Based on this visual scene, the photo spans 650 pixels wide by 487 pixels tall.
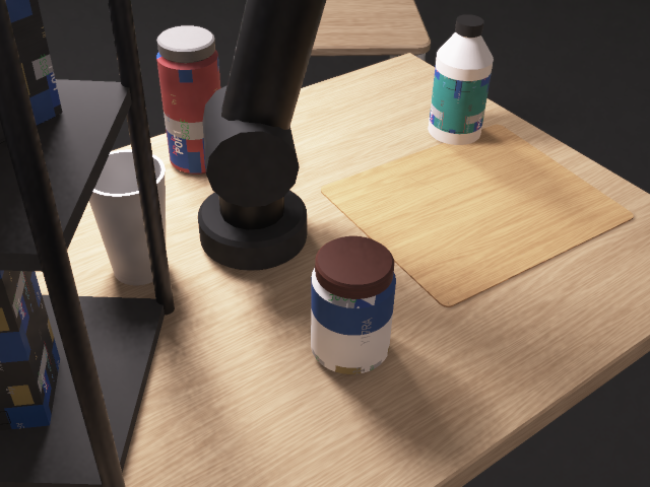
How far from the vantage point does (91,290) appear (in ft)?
2.408

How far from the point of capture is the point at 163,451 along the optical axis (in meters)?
0.602

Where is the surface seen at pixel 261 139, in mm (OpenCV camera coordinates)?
(-53, -87, 673)

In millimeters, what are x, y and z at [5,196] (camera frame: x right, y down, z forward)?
(-183, -27, 468)

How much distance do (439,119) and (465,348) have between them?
33.2cm

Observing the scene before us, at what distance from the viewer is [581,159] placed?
0.916 m

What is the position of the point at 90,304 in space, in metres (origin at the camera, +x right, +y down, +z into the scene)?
(-0.202, 0.053, 0.702)

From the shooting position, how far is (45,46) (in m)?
0.506

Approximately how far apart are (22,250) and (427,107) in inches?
26.01

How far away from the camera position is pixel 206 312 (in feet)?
2.344

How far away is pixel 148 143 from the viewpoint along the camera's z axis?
0.602m

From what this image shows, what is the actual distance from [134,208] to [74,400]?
0.162 metres

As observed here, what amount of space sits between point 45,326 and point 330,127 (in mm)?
456

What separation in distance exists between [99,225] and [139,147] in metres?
0.130

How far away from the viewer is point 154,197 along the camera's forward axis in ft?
2.074

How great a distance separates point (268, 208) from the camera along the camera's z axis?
74.1 cm

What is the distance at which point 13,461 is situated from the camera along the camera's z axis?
0.580 meters
